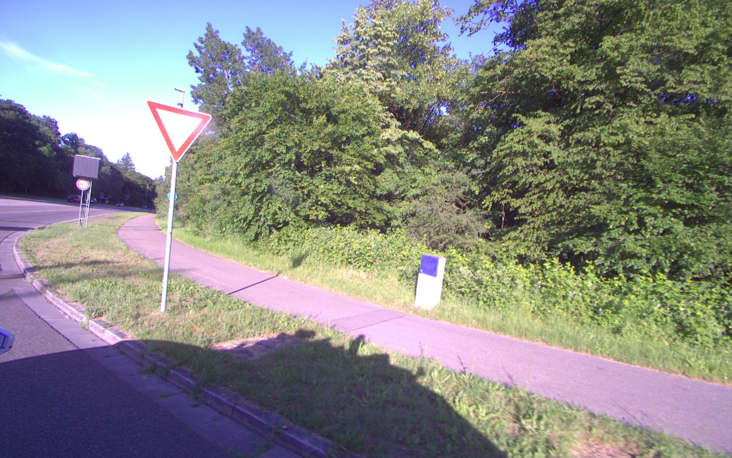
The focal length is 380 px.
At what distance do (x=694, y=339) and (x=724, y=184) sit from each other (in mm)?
4457

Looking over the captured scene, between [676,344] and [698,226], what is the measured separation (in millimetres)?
3383

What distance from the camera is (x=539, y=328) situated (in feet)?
22.2

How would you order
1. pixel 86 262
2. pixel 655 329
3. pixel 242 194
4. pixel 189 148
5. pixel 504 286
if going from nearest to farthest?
pixel 189 148
pixel 655 329
pixel 504 286
pixel 86 262
pixel 242 194

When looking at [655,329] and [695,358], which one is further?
[655,329]

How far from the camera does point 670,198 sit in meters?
8.54

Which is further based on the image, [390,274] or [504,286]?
[390,274]

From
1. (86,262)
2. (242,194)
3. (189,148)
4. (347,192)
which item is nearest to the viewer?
(189,148)

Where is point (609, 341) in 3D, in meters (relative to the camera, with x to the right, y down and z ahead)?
(3.96, 1.61, 6.16)

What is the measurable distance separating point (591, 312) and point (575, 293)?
1.66ft

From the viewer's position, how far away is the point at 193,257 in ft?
40.6

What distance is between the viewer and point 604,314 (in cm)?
720

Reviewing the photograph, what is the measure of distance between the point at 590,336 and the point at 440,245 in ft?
23.1

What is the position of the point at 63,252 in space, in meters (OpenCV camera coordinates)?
(-8.15, 0.35, 10.06)

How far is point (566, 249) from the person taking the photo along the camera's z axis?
1043 centimetres

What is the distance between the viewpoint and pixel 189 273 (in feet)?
30.6

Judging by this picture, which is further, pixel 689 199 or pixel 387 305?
pixel 689 199

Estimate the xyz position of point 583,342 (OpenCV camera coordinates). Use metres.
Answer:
(3.54, 1.62, 6.18)

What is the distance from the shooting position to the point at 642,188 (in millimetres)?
9735

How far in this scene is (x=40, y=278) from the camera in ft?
22.3

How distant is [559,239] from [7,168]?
312ft

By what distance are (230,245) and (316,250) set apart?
552 cm

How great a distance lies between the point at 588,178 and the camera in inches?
440
